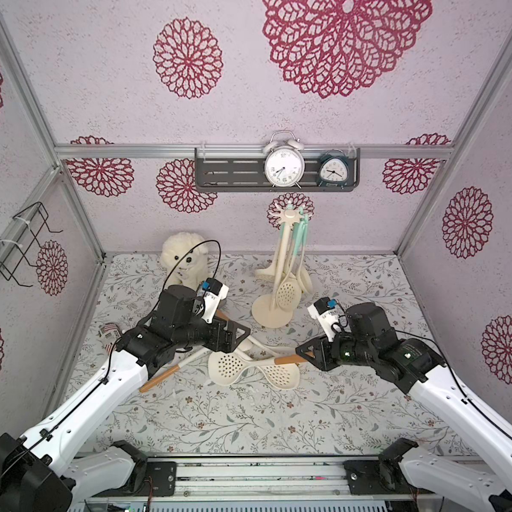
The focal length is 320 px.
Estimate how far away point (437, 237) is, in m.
1.078
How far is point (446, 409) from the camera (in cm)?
47.8
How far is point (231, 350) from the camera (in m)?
0.654
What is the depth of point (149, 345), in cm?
53.7
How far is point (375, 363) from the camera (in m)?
0.556
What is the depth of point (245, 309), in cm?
107.5
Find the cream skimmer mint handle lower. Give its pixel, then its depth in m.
(306, 280), 1.015 m
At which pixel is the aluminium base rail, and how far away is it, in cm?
(313, 480), 77.0 cm
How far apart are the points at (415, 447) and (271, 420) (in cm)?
33.7
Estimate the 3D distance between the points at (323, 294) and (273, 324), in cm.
22.4
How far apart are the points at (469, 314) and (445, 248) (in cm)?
23.2
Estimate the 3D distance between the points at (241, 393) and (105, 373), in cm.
48.8
